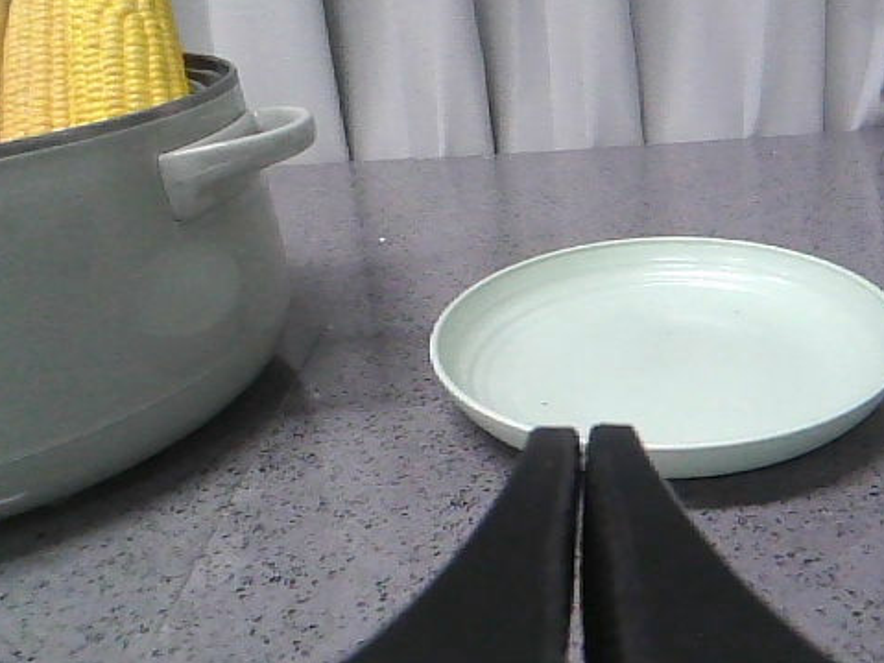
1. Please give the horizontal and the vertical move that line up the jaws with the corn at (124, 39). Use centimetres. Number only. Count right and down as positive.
(-18.5, -2.1)
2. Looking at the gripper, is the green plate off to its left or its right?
right
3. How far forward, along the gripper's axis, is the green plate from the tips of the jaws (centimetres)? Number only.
26.2
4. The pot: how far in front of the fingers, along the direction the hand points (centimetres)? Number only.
19.6
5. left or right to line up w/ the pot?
left
